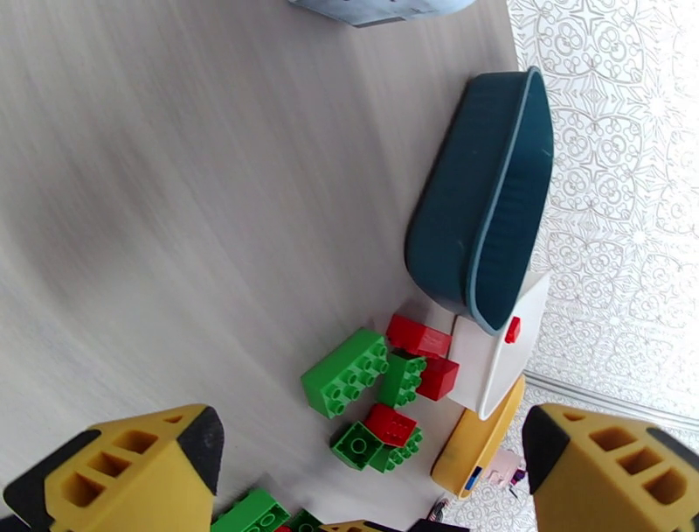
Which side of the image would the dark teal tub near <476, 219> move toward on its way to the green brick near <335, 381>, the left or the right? left
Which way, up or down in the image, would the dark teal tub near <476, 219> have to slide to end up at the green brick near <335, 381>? down
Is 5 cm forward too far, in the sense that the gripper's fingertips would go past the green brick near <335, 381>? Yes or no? no
